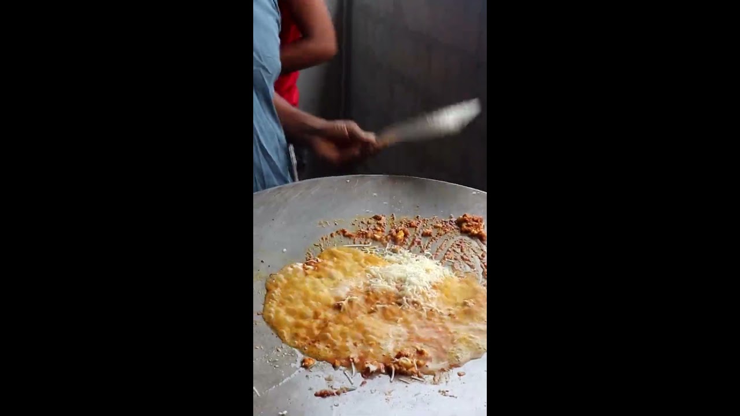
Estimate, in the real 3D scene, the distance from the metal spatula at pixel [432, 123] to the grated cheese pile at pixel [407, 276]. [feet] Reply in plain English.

The distance is about 1.1 feet.

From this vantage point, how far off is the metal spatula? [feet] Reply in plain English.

Maybe 6.3 feet.

